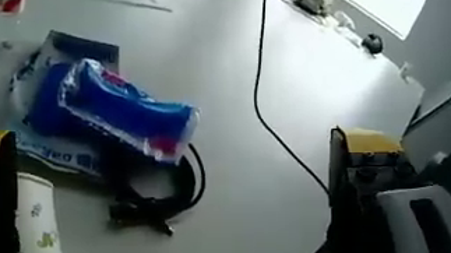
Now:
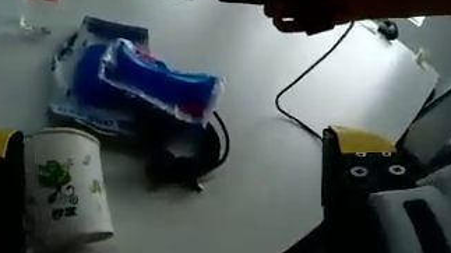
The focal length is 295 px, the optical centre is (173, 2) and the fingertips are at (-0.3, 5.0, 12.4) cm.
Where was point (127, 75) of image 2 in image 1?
[91, 102]
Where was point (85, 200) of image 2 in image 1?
out of view
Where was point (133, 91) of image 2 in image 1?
[96, 122]
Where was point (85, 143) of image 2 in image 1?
[36, 188]
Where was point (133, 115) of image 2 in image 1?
[96, 149]
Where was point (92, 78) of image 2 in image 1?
[52, 105]
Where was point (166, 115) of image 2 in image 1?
[134, 150]
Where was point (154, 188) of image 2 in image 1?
[119, 231]
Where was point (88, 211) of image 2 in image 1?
out of view
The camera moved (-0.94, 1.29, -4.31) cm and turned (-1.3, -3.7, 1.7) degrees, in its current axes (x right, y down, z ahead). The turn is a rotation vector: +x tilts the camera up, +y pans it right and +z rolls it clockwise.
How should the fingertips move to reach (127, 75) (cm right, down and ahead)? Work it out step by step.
Match in image 1: (91, 102)
Lens distortion: too large to triangulate
Depth by eye ≈ 32.6 cm
Right of the camera ≈ -5.2 cm
Down from the camera ≈ 8.3 cm
From the fingertips = (right, down, depth) - fingertips = (-5.2, 8.3, 32.6) - (-0.3, 5.0, 12.4) = (-4.9, 3.3, 20.2) cm
Between the fingers? no
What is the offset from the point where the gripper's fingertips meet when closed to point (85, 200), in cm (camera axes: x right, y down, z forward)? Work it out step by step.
Match in image 1: out of view, so can't triangulate
Depth by eye ≈ 15.6 cm
Right of the camera ≈ -5.8 cm
Down from the camera ≈ 13.0 cm
From the fingertips = (right, down, depth) - fingertips = (-5.8, 13.0, 15.6) - (-0.3, 5.0, 12.4) = (-5.5, 8.0, 3.2) cm
Between the fingers? no
